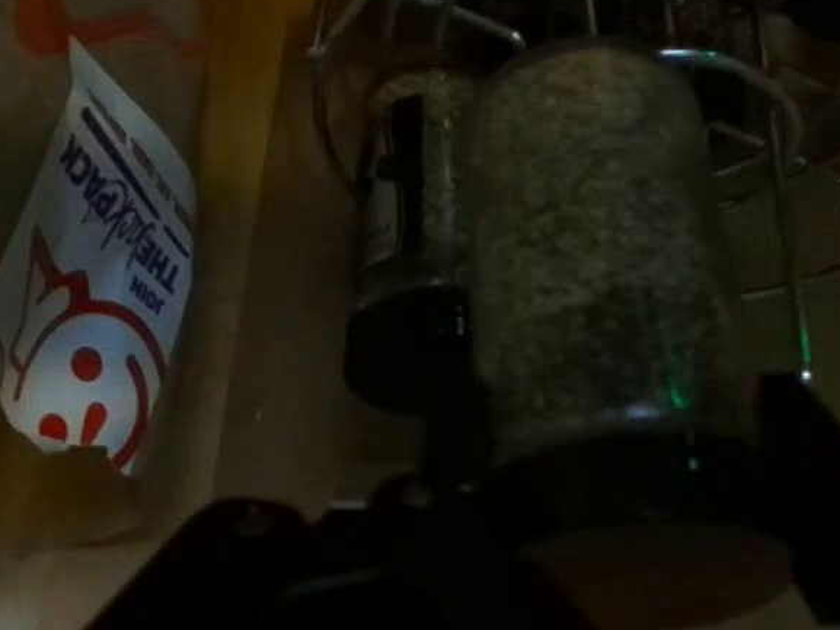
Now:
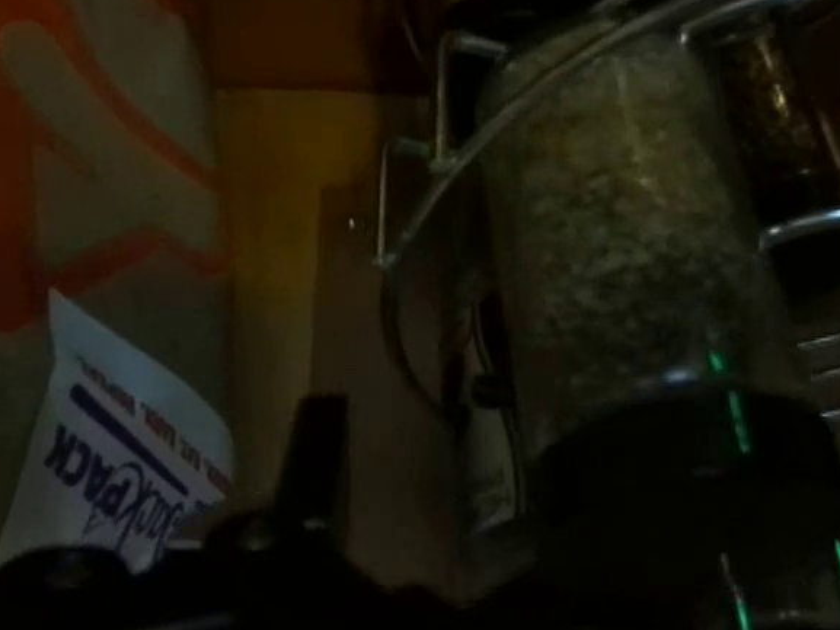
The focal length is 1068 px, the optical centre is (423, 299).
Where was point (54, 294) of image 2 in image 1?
[73, 40]
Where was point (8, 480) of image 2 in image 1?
[34, 162]
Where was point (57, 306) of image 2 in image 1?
[75, 49]
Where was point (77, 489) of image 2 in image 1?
[80, 188]
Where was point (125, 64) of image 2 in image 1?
out of view
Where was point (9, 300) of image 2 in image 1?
[42, 34]
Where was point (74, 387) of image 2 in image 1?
[84, 109]
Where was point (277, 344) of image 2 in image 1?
[235, 145]
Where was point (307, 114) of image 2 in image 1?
out of view
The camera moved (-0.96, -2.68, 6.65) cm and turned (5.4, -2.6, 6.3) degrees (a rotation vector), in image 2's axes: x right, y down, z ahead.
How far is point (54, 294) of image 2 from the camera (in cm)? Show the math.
In image 1: (73, 40)
Lens distortion: small
With the camera's turn undone = (73, 40) rotated by (-5.4, 2.6, -6.3) degrees = (111, 183)
Parallax in y = 183 - 294 = -111 px
Pixels from centre = 183 - 299 = -116 px
Depth = (focal length * move down - pixels from centre * move ahead) / parallax = (1068 * (-2.68) - (-116) * 6.65) / (-111) = (-2862.24 - (-771.4)) / (-111) = -2090.84 / (-111) = 18.8 cm
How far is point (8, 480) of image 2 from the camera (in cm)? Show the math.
In image 1: (34, 162)
Lens distortion: small
With the camera's turn undone = (34, 162) rotated by (-5.4, 2.6, -6.3) degrees = (83, 304)
Parallax in y = 304 - 480 = -176 px
Pixels from centre = 304 - 299 = 5 px
Depth = (focal length * move down - pixels from centre * move ahead) / parallax = (1068 * (-2.68) - 5 * 6.65) / (-176) = (-2862.24 - 33.25) / (-176) = -2895.49 / (-176) = 16.5 cm
